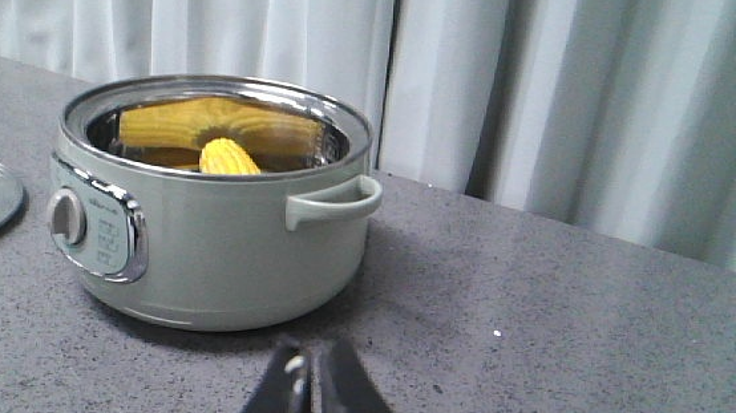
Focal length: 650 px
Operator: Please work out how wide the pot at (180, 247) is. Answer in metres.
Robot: 0.226
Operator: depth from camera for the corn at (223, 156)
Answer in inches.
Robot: 20.9
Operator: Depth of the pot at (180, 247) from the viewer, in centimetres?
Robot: 42.2
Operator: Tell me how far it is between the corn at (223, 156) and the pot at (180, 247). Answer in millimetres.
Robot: 129
